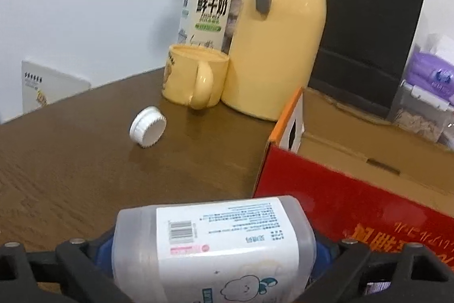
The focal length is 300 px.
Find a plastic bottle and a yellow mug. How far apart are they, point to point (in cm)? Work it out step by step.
Plastic bottle: at (213, 253), depth ≈ 10.2 cm
Yellow mug: at (195, 80), depth ≈ 41.6 cm
Difference in the image plane ≈ 13.9 cm
Depth difference = 41.6 - 10.2 = 31.4 cm
Distance = √(difference in the image plane² + depth difference²) = √(13.9² + 31.4²) = 34.3 cm
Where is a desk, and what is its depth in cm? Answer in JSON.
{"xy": [16, 172], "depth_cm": 23.2}
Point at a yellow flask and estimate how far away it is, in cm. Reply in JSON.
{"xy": [277, 44], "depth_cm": 40.8}
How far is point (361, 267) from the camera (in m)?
0.079
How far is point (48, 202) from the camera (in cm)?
21.2
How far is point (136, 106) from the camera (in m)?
0.409
